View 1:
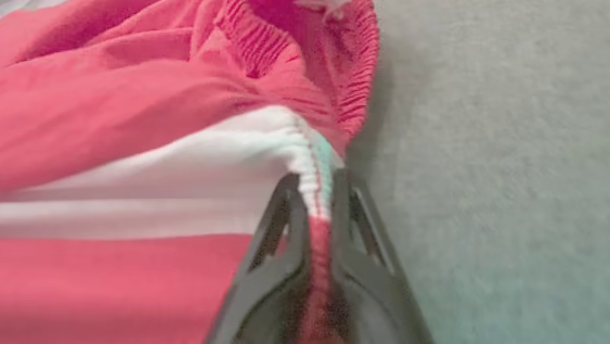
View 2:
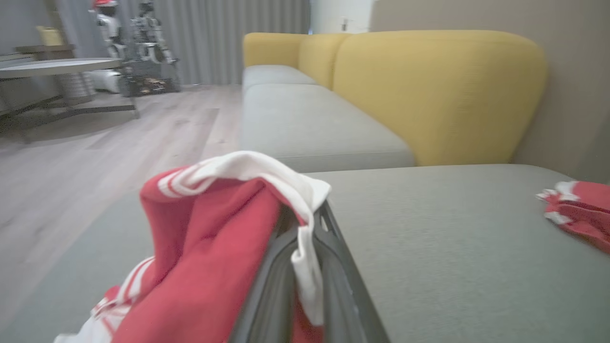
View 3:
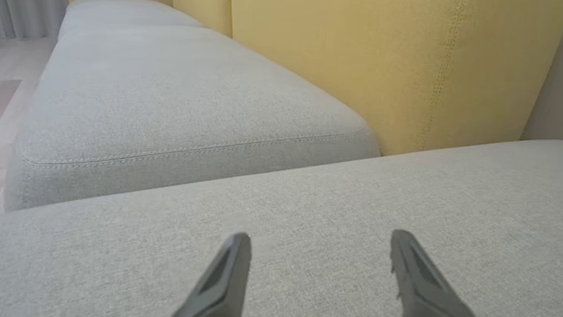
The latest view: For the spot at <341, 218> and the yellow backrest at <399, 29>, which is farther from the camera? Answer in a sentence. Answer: The yellow backrest at <399, 29> is further away.
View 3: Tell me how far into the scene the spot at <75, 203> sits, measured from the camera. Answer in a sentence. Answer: I'd estimate 31.5 centimetres.
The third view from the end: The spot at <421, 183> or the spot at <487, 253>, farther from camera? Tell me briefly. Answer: The spot at <421, 183>, by depth.
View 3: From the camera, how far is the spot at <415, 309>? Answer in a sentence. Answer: I'd estimate 7.6 centimetres.
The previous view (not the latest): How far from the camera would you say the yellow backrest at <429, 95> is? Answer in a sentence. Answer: The yellow backrest at <429, 95> sits about 73.3 centimetres away.
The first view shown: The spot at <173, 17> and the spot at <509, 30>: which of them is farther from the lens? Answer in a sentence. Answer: The spot at <173, 17>, it's more distant.
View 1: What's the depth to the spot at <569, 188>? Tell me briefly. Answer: Close to 15.4 centimetres.
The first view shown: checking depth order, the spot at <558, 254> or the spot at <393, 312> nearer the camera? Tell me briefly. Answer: The spot at <393, 312>, I think.
